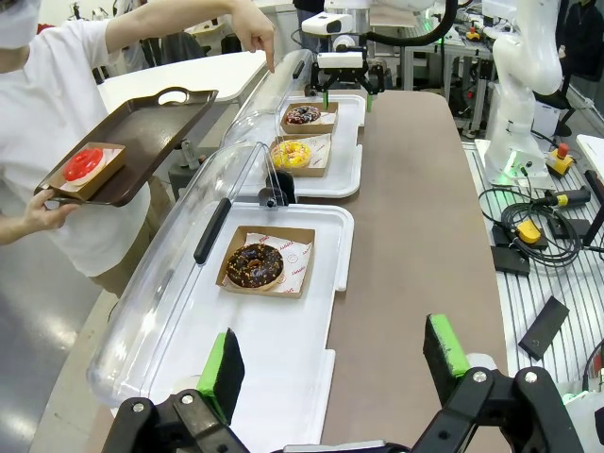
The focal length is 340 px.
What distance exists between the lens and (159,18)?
0.544 meters

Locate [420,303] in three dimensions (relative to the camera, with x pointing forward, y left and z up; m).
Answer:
(0.500, -0.184, -0.112)

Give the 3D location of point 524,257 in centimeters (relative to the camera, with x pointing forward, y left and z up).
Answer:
(67.7, -51.8, -6.1)

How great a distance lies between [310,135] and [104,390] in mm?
724

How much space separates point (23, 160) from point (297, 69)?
1.976ft

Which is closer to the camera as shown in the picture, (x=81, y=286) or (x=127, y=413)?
(x=127, y=413)

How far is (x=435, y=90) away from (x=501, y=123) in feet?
6.782

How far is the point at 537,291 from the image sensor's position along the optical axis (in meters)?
0.627

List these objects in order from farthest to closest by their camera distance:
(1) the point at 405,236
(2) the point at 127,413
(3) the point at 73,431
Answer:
(3) the point at 73,431 → (1) the point at 405,236 → (2) the point at 127,413

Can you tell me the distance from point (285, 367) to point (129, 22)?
0.706 metres

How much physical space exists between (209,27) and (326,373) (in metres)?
3.709

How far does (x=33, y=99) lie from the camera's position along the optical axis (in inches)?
18.54

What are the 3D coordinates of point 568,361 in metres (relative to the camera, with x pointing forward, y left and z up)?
(0.499, -0.539, -0.264)

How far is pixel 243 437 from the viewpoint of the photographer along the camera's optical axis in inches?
14.81

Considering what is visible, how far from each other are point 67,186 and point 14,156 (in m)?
0.173

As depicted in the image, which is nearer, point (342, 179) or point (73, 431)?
point (342, 179)

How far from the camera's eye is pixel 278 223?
0.622 m

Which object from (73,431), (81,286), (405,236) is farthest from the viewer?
(81,286)

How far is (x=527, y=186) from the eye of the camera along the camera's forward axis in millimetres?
833

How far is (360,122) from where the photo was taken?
0.842m

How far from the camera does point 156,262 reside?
40.1 centimetres

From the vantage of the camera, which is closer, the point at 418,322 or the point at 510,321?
the point at 418,322

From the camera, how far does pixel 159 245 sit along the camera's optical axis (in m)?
0.422
